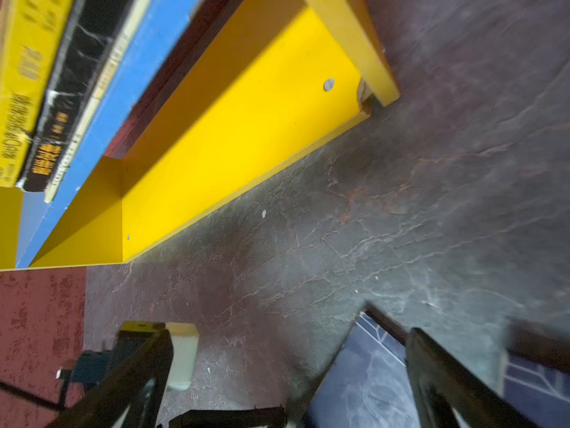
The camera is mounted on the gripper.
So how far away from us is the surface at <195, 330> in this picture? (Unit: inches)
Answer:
5.9in
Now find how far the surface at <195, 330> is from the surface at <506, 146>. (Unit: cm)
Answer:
20.3cm
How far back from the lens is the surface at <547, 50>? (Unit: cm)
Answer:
12.2cm
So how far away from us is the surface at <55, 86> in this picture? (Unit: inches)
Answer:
4.2in
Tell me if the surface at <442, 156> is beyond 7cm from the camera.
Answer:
yes
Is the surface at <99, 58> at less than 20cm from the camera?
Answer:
yes
